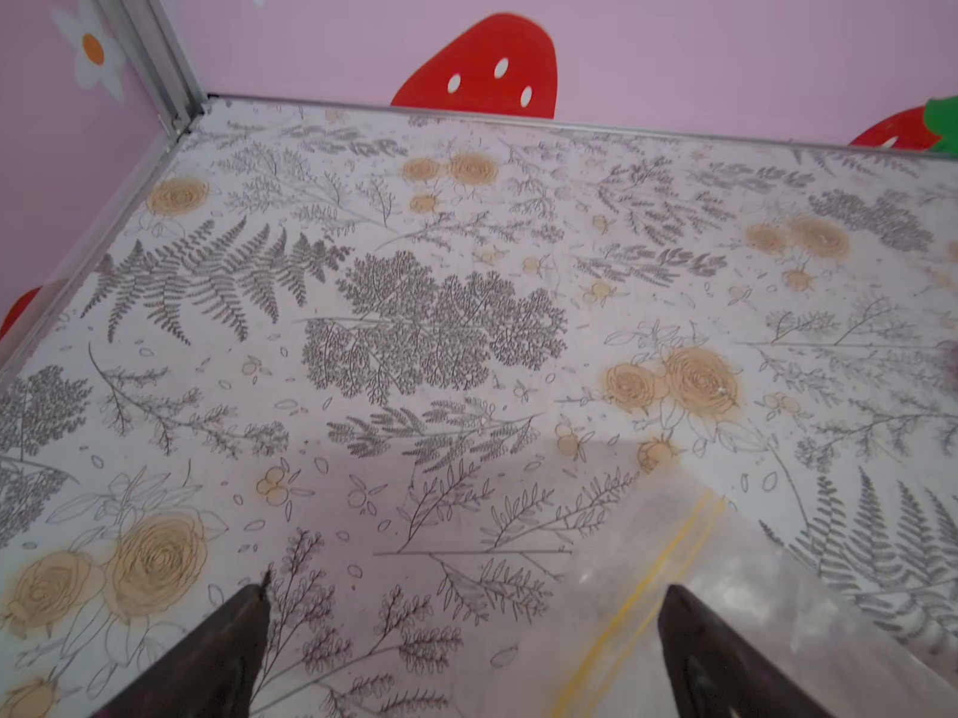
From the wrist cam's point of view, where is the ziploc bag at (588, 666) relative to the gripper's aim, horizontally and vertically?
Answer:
4.7 centimeters right and 7.8 centimeters down
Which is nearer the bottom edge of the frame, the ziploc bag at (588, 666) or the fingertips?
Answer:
the ziploc bag at (588, 666)
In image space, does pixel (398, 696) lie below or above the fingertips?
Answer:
below
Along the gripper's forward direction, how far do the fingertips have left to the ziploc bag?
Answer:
2.9 centimeters
